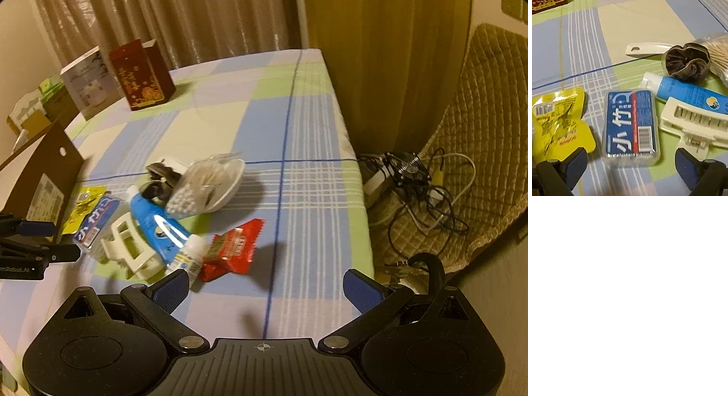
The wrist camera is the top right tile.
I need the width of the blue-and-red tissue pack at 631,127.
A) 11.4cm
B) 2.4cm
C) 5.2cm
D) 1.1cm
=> C
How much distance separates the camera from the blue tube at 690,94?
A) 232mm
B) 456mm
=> A
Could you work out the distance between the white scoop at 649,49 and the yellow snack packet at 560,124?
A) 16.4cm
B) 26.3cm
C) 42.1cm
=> A
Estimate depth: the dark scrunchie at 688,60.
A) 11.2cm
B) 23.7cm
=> B
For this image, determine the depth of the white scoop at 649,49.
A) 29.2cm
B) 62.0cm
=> A
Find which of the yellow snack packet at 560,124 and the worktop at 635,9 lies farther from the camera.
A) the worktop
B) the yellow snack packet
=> A
